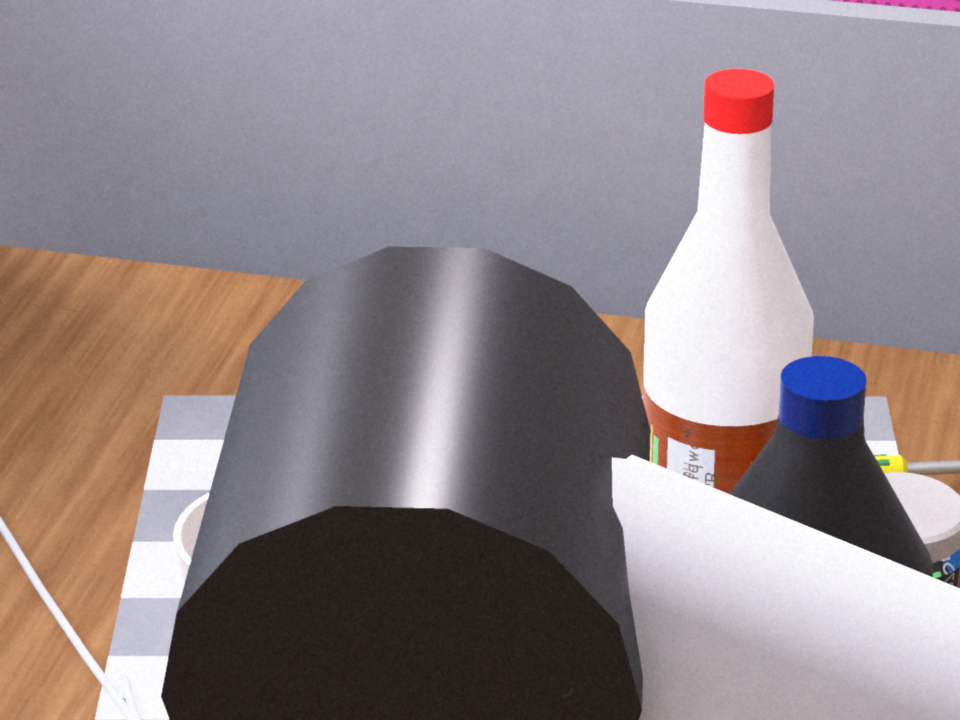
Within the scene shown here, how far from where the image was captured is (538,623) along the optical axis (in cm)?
60.1

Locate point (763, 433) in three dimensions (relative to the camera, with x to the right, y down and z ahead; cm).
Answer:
(12.7, 3.3, 126.4)

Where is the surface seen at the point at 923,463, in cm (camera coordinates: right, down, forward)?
(23.4, 5.5, 148.5)

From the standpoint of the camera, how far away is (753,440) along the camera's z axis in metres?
1.264

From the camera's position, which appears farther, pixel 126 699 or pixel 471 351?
pixel 126 699

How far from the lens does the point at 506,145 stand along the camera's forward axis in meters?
1.703

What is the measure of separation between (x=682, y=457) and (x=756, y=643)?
65.4 centimetres

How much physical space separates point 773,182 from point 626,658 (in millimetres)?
1090

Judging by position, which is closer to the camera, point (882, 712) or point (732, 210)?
point (882, 712)

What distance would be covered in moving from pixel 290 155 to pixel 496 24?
0.166 metres

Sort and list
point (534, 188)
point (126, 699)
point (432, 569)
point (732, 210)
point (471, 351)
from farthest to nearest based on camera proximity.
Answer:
point (534, 188) > point (126, 699) > point (732, 210) > point (471, 351) > point (432, 569)

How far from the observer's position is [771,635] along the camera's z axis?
624 mm

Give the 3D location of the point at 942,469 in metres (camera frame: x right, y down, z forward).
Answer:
(0.244, 0.058, 1.484)

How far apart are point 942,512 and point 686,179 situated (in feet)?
1.513

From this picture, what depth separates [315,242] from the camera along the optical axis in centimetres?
177.0

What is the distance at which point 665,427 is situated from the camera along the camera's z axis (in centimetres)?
127.5

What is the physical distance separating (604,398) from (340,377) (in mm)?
67

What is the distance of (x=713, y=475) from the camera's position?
1273mm

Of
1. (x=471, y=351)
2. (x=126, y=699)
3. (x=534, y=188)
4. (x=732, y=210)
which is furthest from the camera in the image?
(x=534, y=188)

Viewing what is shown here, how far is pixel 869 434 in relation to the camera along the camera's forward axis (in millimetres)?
1532

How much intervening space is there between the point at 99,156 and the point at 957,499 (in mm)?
704

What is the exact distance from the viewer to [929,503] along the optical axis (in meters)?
1.274
